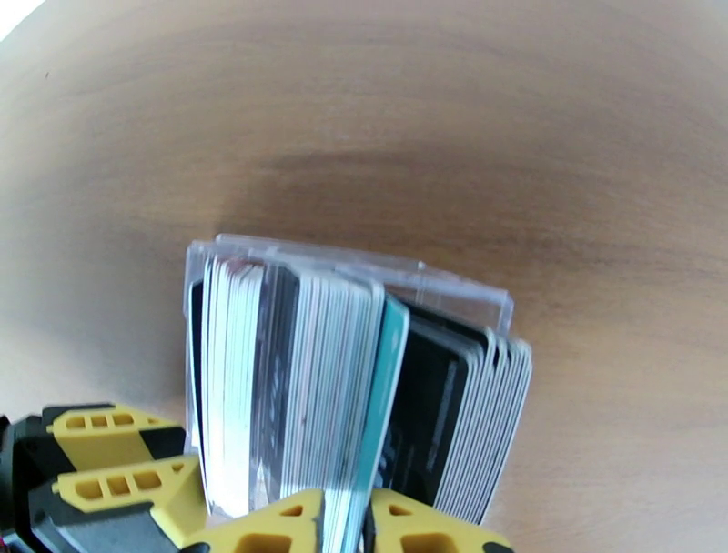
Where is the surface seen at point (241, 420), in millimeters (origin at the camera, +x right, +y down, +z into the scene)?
(-36, 37, 109)

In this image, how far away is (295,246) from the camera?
0.517ft

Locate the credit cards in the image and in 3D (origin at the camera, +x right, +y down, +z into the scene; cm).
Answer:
(300,383), at (-1.5, 2.1, 9.4)

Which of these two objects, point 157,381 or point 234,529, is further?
point 157,381

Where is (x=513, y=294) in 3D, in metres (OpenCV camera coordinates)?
(0.062, -0.002, 0.145)

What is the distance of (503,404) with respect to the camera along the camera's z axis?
7.8 centimetres

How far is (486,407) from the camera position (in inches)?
3.06

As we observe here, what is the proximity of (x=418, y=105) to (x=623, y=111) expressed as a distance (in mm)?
99

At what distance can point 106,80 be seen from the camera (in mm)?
167

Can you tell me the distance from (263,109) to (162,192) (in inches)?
2.55

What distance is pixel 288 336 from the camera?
0.311 ft

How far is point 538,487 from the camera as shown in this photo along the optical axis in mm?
153

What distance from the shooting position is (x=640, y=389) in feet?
0.454

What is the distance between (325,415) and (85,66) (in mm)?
275

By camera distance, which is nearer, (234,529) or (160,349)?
(234,529)

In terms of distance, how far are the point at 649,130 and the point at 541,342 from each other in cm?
11.7

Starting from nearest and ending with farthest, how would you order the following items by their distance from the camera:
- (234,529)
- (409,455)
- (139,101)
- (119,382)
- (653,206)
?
(234,529) → (409,455) → (653,206) → (139,101) → (119,382)

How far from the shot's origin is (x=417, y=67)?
14.0 cm
